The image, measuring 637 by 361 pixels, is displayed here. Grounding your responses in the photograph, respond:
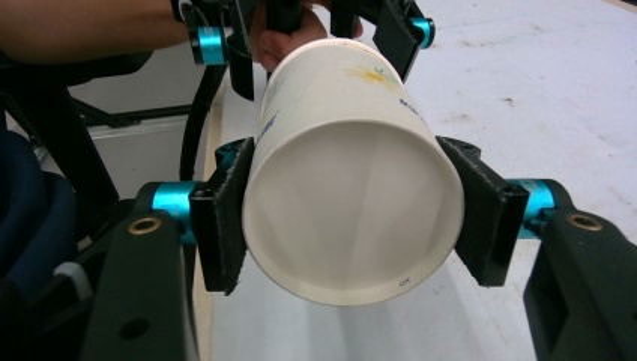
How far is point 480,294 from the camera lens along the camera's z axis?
0.171m

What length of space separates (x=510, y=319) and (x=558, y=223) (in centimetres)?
12.1

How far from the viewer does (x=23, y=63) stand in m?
0.323

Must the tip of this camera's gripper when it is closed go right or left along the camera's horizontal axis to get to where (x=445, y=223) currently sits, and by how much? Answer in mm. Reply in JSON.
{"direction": "right", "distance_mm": 24}

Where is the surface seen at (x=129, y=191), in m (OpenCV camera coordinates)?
(-0.631, 0.036, 1.090)

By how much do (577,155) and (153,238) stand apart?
0.282 meters

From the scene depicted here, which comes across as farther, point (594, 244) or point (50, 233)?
point (50, 233)

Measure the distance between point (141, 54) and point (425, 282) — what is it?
36.9cm

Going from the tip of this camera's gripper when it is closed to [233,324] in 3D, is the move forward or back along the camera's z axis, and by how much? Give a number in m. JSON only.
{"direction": "forward", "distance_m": 0.059}

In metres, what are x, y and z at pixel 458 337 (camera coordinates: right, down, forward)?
(0.069, 0.076, 0.158)

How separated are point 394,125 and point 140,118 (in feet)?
4.914

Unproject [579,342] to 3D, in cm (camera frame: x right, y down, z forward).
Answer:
(4.5, 2.8, 5.5)

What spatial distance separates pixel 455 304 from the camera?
16.9cm

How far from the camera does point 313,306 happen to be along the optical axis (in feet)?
0.572

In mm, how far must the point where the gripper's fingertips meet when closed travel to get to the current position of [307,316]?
87

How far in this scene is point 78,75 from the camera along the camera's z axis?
353 mm

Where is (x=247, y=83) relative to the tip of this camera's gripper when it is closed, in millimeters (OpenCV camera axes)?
(-39, -49, 25)

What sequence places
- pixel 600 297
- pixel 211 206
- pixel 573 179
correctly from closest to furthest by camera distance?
pixel 600 297, pixel 211 206, pixel 573 179

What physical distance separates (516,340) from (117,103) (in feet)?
5.391

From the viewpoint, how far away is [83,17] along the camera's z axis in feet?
0.930

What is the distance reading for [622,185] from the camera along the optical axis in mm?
213

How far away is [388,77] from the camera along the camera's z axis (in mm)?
102

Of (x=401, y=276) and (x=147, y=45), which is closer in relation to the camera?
(x=401, y=276)

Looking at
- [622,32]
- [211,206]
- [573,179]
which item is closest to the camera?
[211,206]

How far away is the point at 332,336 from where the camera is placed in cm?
16.3

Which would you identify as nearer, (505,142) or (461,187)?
(461,187)
